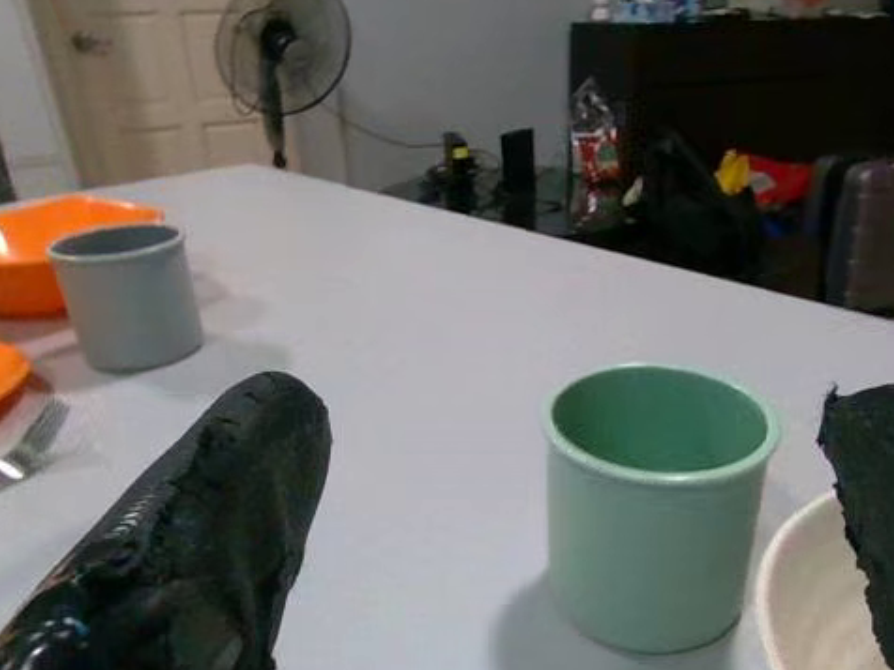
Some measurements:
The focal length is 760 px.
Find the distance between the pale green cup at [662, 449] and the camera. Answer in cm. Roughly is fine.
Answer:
30 cm, roughly.
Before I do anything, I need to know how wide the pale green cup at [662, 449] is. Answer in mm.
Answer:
69 mm
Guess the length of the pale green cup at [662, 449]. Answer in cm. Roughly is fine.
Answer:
Somewhere around 10 cm.
